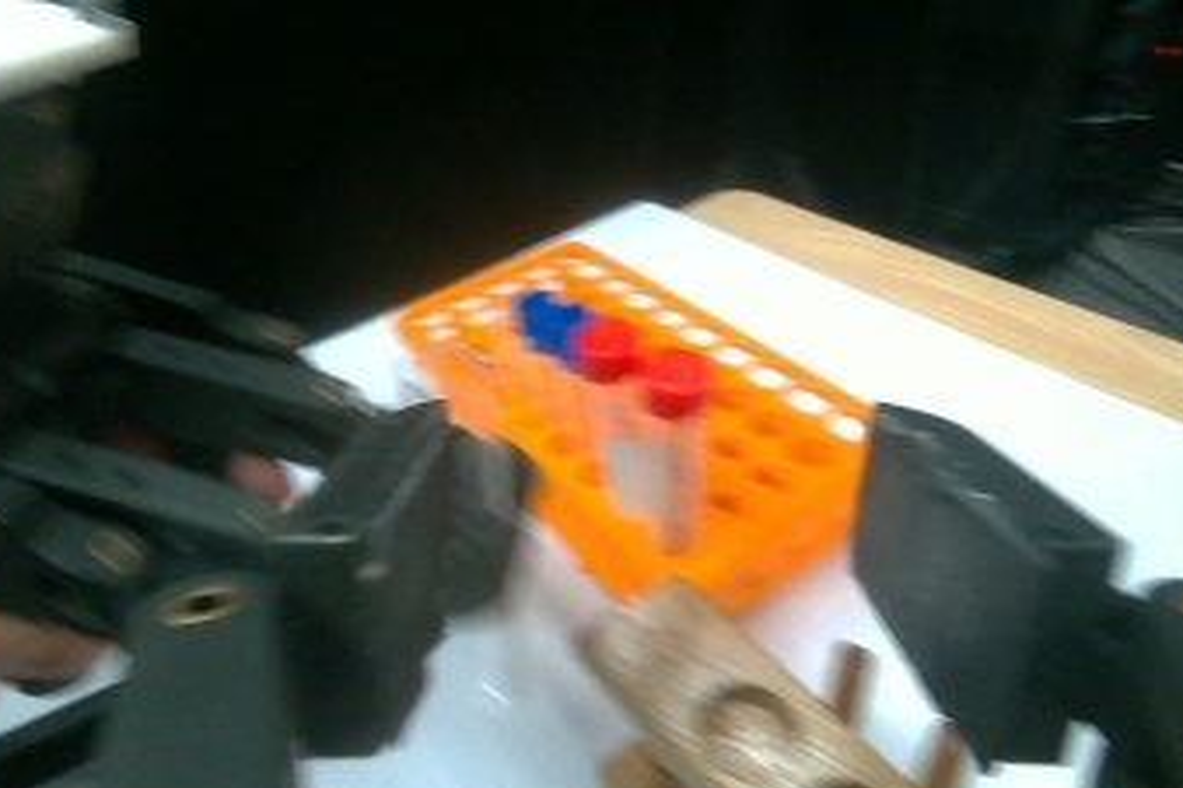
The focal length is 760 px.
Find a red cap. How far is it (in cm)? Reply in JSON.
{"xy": [677, 376], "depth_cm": 21.2}
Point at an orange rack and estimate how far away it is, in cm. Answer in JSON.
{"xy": [785, 425], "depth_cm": 30.4}
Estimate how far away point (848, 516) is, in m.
0.294
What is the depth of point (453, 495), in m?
0.097
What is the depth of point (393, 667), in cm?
7.6
